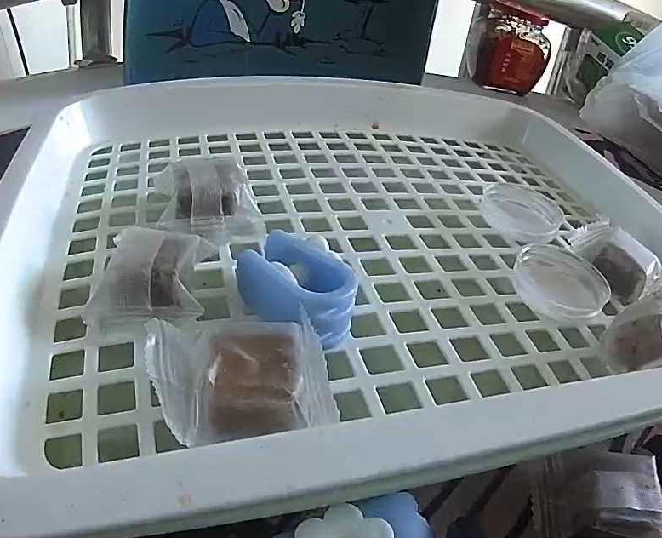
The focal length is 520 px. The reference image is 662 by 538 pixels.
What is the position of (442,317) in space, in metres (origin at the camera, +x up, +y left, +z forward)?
(-0.016, -0.037, 0.173)

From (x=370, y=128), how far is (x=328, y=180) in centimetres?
7.8

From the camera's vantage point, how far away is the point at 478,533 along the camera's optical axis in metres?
0.096

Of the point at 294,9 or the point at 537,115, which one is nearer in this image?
the point at 537,115

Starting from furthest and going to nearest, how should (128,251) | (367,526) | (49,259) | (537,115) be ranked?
1. (537,115)
2. (49,259)
3. (128,251)
4. (367,526)

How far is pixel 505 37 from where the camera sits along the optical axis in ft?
1.569

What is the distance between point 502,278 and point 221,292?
0.350 ft

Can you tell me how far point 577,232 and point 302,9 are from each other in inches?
11.71

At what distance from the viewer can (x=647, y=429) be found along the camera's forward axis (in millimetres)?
159

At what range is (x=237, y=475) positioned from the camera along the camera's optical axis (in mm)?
90

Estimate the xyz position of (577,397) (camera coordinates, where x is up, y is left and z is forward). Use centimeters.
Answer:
(-2.9, -6.1, 11.6)

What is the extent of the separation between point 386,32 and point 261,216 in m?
0.282

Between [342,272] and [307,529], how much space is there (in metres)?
0.077

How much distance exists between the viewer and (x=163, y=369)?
11.8 cm

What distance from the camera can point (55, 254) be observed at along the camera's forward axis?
0.590ft

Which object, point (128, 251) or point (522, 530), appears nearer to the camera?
point (522, 530)

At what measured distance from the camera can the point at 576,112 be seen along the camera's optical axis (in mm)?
519

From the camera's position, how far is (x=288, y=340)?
0.426ft

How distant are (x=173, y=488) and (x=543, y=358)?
0.127 meters

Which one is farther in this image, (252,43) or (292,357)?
(252,43)

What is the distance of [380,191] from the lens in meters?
0.243

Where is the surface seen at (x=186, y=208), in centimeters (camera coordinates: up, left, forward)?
(2.4, 5.4, 19.2)

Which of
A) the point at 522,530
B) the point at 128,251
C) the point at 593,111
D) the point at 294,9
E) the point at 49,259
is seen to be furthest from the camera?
the point at 593,111
